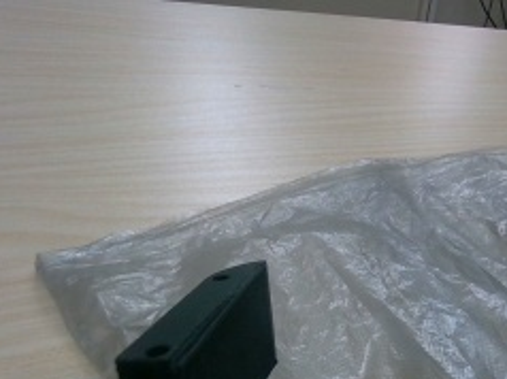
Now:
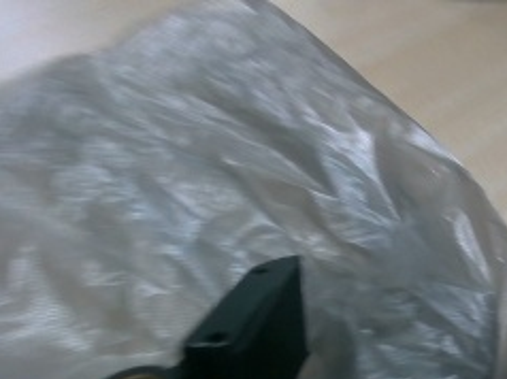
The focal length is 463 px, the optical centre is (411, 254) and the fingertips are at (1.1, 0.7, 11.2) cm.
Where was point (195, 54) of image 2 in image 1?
[486, 192]
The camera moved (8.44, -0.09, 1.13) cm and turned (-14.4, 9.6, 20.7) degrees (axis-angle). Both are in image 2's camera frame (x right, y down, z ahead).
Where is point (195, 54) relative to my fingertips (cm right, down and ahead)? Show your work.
Match in image 1: (486, 192)
Lens distortion: small
Corrected for the turn = (486, 192) rotated by (14.4, -9.6, -20.7) degrees = (361, 60)
Disparity in x = 361 − 195 = 166 px
Pixels from centre = 361 − 411 = -50 px
Depth = (focal length × move right − pixels from centre × move ahead) ÷ disparity = (463 × 8.44 − (-50) × 1.13) ÷ 166 = (3907.72 − (-56.5)) ÷ 166 = 3964.22 ÷ 166 = 23.9 cm
Right of the camera ≈ -11.3 cm
Down from the camera ≈ -10.5 cm
From the fingertips = (right, down, depth) − fingertips = (-11.3, -10.5, 23.9) − (1.1, 0.7, 11.2) = (-12.4, -11.2, 12.7) cm
Between the fingers? no
